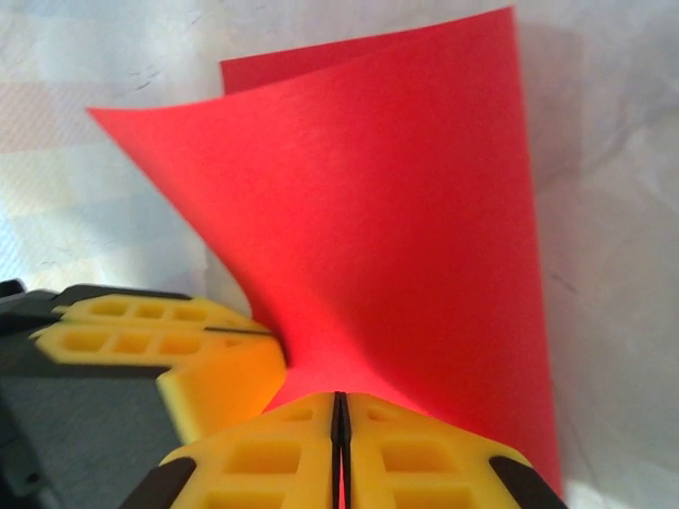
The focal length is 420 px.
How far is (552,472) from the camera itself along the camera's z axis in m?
0.084

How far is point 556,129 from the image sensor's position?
0.218 feet

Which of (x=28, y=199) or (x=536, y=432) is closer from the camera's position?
(x=536, y=432)

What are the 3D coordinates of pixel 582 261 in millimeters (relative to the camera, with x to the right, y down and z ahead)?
(42, 1, 70)

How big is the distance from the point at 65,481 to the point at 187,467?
6.4cm

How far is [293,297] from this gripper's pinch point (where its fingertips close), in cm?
3.5

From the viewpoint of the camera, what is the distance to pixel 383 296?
3.71 inches

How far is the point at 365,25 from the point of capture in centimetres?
8.2

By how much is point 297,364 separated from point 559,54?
0.336 feet

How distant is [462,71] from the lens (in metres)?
0.068

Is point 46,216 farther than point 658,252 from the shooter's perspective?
Yes

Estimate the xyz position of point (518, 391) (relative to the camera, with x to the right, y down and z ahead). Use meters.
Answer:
(0.036, 0.027, 0.082)

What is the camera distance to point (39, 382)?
9.2 cm

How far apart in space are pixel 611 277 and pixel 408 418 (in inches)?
1.64

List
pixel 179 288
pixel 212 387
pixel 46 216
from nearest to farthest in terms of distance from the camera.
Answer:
pixel 212 387
pixel 179 288
pixel 46 216

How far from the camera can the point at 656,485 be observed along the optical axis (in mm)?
73

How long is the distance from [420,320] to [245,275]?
5.8 cm

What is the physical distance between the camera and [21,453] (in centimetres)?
9.9

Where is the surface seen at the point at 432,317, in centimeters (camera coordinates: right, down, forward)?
(2.1, 1.3, 8.8)

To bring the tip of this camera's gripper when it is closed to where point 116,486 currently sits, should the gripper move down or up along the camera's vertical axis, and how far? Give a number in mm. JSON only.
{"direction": "down", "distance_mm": 23}

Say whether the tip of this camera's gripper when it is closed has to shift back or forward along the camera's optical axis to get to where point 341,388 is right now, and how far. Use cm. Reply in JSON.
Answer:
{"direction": "forward", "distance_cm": 2.6}

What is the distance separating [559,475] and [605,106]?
7.1 cm

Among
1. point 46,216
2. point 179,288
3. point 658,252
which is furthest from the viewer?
point 46,216

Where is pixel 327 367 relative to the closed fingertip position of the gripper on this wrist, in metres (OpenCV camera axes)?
(-0.004, -0.003, 0.027)

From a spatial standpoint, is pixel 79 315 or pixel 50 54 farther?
pixel 50 54

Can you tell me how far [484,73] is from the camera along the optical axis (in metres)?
0.067

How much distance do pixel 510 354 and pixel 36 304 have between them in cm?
12.9
